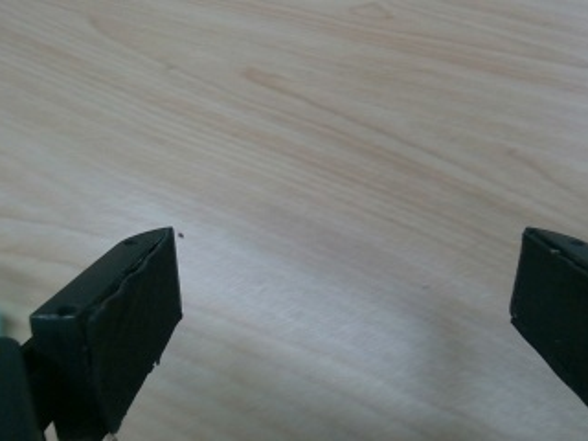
point (548,100) z distance from camera = 158 millimetres
point (260,359) z distance from camera = 128 millimetres
point (362,241) z distance from camera = 141 millimetres
point (546,179) z distance from camera = 144 millimetres
point (414,217) z distance from camera = 143 millimetres
point (162,43) z distance from camera = 192 millimetres
estimated 3D distance, point (162,43) to point (548,100) = 174 millimetres
measured distance point (362,241) to point (118,89) = 130 millimetres
